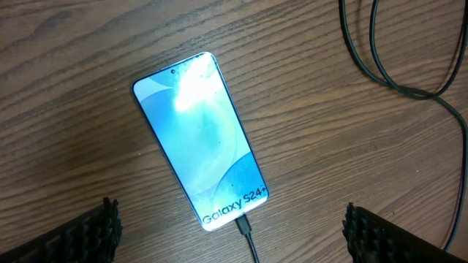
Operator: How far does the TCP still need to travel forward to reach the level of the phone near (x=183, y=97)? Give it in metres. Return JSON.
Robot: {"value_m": 0.124}
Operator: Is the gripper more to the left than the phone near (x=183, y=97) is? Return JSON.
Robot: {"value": false}
